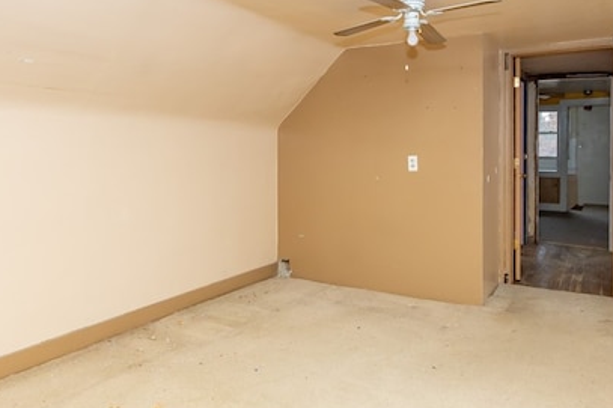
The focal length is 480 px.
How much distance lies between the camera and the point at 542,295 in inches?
163

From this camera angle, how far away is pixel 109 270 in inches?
145

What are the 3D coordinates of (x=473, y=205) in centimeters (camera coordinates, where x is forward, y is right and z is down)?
(393, 144, 1)

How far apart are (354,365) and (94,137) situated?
2.33 meters

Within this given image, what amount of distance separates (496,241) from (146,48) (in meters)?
3.35

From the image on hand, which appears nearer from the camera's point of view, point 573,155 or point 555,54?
point 555,54

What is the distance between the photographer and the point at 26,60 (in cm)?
287

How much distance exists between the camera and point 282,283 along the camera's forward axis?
4.92m

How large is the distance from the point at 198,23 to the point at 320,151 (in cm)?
191

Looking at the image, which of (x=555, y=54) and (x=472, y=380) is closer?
(x=472, y=380)

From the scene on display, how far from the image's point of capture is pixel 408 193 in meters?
4.28

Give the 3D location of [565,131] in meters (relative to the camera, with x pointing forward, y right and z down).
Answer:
(9.37, 5.48, -1.53)

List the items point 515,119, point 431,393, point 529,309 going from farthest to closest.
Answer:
point 515,119, point 529,309, point 431,393

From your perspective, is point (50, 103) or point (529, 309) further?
point (529, 309)

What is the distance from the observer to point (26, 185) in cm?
319

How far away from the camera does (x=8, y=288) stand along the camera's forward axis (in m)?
3.14

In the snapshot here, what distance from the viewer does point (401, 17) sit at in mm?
2775

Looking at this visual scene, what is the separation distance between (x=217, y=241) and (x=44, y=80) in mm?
1986

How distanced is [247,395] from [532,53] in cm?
382

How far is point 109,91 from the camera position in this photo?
134 inches

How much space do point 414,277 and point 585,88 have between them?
21.9ft

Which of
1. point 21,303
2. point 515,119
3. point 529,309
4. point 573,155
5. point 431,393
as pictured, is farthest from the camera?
point 573,155

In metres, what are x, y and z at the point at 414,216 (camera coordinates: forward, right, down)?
(4.26, 1.00, 0.11)
